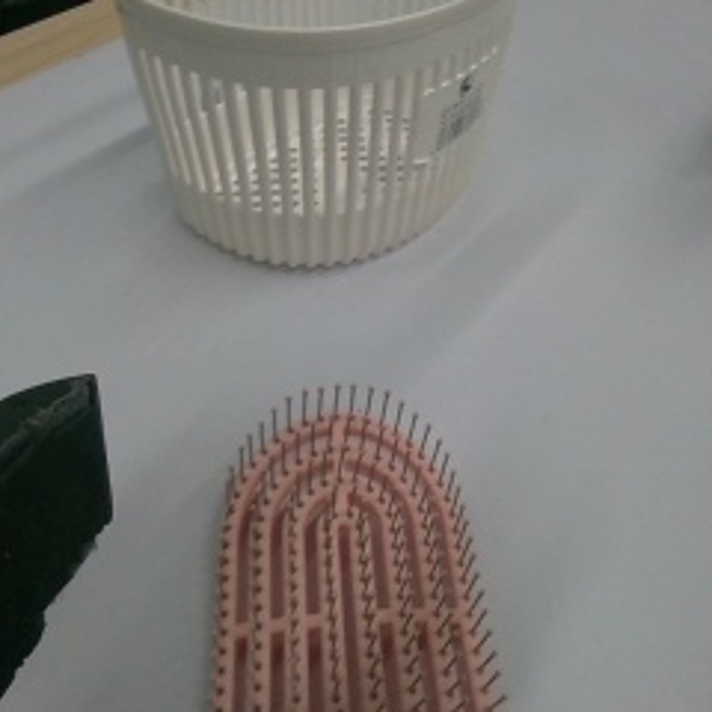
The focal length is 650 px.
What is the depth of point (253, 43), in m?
0.188
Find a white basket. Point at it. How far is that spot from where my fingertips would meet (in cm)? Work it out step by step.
Where the fingertips would meet: pixel (416, 399), depth ≈ 11.4 cm
White basket: pixel (315, 96), depth ≈ 20.7 cm
Ahead = object depth - fingertip depth = 20.7 - 11.4 = 9.3 cm
Right of the fingertips ≈ -2.4 cm
Down from the fingertips ≈ -9.1 cm
Distance = sqrt(ahead^2 + right^2 + down^2) = sqrt(9.3^2 + (-2.4)^2 + (-9.1)^2) = 13.2 cm
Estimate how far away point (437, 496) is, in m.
0.199
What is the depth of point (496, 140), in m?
0.339
